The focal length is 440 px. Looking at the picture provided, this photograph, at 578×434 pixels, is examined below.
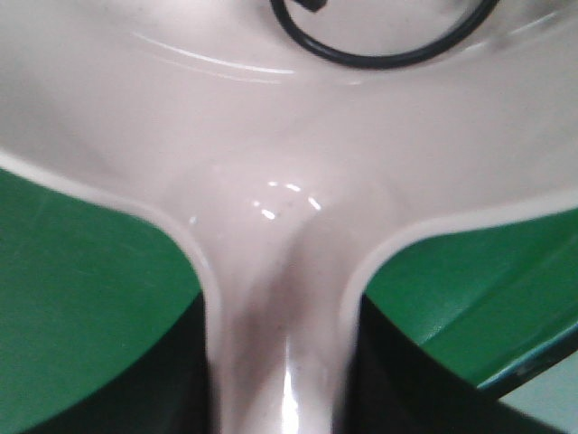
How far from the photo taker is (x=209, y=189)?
122 mm

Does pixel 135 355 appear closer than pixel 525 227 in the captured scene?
No

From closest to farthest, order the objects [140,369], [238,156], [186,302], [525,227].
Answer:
[140,369] < [238,156] < [525,227] < [186,302]

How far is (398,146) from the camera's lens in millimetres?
119

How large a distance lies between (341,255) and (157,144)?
0.056 metres

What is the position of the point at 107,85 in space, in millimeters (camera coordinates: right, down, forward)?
(-44, -29, 116)

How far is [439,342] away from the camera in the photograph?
214 millimetres

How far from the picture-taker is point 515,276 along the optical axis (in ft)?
0.624

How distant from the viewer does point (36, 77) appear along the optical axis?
0.347ft

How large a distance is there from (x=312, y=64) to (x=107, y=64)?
0.181 ft

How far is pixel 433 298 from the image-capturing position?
199mm

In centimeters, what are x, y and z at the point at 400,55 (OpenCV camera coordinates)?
(3.3, -3.8, 12.0)

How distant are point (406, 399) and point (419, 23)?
3.63 inches

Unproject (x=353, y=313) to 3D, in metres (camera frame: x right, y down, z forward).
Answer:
(0.017, 0.025, 0.096)

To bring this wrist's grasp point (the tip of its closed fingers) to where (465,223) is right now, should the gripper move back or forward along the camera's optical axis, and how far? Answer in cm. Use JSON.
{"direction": "forward", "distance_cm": 2.3}

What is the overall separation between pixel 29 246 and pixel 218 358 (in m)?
0.161

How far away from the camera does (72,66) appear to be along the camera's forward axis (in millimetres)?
113

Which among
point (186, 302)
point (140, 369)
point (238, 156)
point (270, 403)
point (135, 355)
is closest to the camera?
point (140, 369)

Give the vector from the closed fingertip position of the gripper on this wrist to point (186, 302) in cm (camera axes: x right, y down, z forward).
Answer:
(-4.4, 2.1, 9.7)

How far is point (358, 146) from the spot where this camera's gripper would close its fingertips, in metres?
0.049

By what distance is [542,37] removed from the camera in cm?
11.3

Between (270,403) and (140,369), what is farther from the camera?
(270,403)

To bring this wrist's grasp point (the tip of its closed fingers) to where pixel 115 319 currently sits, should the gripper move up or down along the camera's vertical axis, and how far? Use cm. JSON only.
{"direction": "down", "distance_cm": 3.3}

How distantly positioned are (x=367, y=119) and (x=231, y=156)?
39 mm

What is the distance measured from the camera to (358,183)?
0.117 meters

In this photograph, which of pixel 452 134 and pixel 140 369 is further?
pixel 452 134
